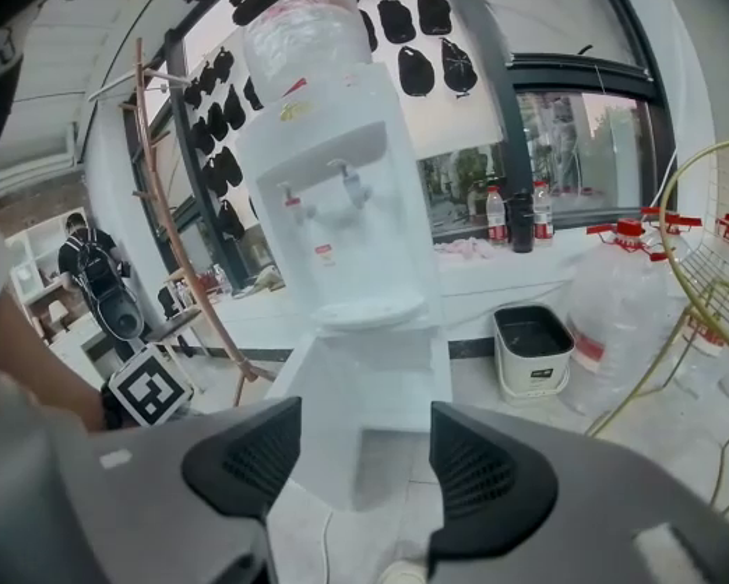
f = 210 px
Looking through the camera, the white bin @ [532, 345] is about 0.526 metres away.
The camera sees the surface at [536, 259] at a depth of 0.563 metres.
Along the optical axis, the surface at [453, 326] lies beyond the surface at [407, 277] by 0.348 metres.
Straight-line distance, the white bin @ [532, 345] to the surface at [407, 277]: 0.492 metres.
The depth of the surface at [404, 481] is 0.433 metres.
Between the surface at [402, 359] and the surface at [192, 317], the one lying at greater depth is the surface at [192, 317].
